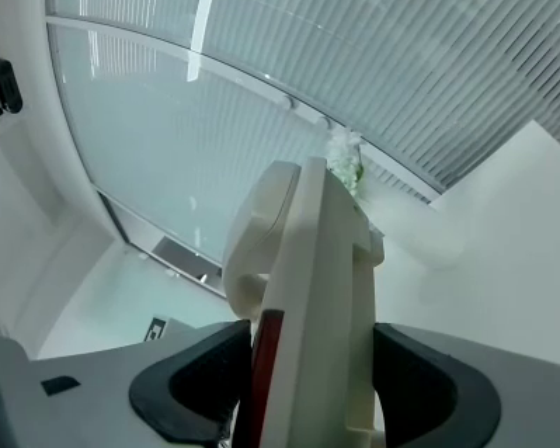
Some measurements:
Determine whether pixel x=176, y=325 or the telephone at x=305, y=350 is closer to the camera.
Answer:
the telephone at x=305, y=350
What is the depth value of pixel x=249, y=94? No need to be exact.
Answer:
44 centimeters
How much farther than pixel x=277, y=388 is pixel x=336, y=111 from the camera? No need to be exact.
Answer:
33 centimeters
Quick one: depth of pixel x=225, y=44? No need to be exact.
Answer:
38 centimeters
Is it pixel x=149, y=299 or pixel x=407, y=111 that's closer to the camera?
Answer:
pixel x=407, y=111
